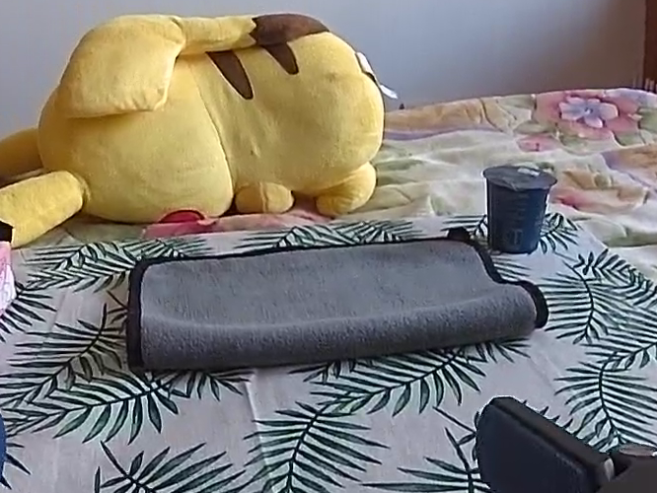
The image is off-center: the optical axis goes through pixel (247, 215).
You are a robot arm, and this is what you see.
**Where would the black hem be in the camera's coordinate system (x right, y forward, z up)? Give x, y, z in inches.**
(-3.0, 19.6, -2.3)

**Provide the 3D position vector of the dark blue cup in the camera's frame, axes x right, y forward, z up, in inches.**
(9.4, 24.3, 0.9)

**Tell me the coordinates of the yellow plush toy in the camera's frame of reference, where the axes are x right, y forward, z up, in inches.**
(-1.1, 30.5, 4.4)

